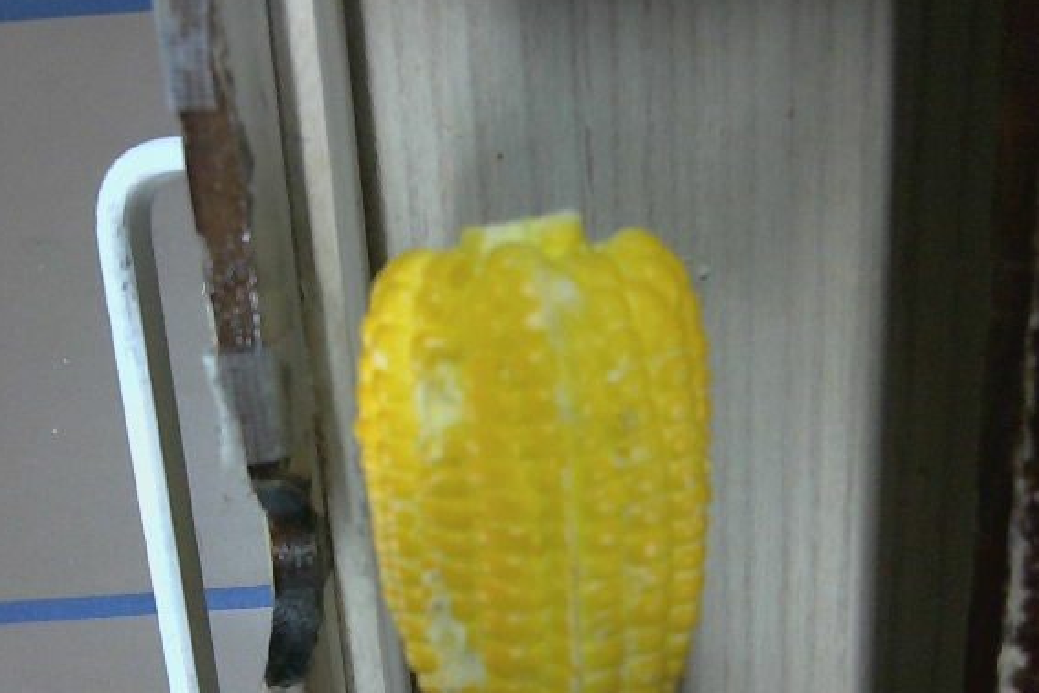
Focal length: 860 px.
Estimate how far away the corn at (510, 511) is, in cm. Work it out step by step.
True span ≈ 4.7 cm
Edges: (371, 511), (708, 511)
Span in the image = 708 - 371 = 337 px
Depth = focal length * true span / span in the image = 860 * 4.7 / 337 = 12.0 cm
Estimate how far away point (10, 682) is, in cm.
38.3
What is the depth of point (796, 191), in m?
0.199
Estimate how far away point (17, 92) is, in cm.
32.0
